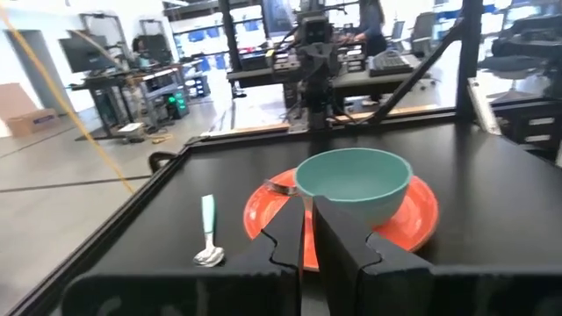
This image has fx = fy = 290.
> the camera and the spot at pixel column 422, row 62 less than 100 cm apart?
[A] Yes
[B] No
A
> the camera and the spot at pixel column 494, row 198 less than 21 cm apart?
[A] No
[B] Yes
A
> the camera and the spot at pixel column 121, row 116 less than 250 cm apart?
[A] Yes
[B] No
B
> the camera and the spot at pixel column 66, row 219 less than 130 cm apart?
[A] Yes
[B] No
B
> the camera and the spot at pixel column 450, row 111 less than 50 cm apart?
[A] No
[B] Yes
A
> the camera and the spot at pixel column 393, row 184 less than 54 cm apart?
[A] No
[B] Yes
B
